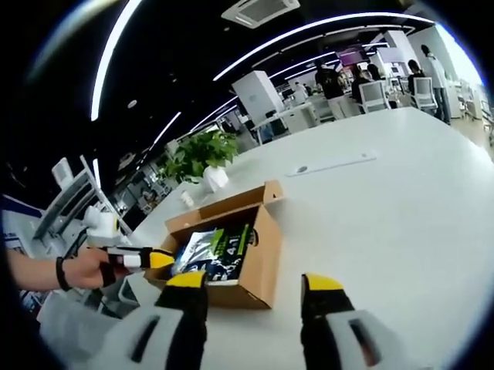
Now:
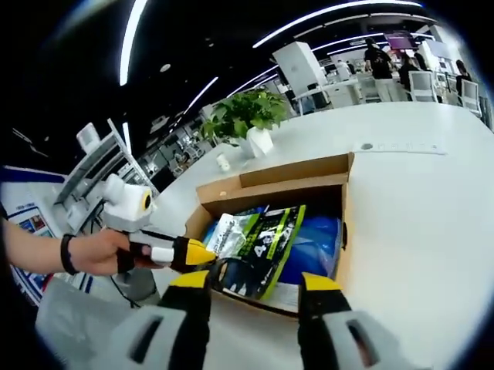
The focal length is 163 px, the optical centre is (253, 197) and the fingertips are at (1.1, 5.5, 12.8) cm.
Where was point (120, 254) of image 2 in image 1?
[103, 268]
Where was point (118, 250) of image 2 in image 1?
[100, 264]
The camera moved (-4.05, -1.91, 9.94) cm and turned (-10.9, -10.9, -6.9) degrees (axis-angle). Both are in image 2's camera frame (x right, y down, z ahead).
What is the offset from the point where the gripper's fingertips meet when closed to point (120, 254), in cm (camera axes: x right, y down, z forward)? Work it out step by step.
Match in image 1: (103, 268)
Lens distortion: too large to triangulate
Depth by eye ~ 16.7 cm
Right of the camera ~ -19.4 cm
Down from the camera ~ 8.3 cm
Offset = (right, down, depth) - fingertips = (-19.4, 8.3, 16.7) - (1.1, 5.5, 12.8) = (-20.5, 2.8, 3.9) cm
Between the fingers? no
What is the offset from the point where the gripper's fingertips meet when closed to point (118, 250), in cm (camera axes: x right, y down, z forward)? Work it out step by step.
Match in image 1: (100, 264)
Lens distortion: too large to triangulate
Depth by eye ~ 16.3 cm
Right of the camera ~ -19.3 cm
Down from the camera ~ 7.6 cm
Offset = (right, down, depth) - fingertips = (-19.3, 7.6, 16.3) - (1.1, 5.5, 12.8) = (-20.4, 2.1, 3.5) cm
Between the fingers? no
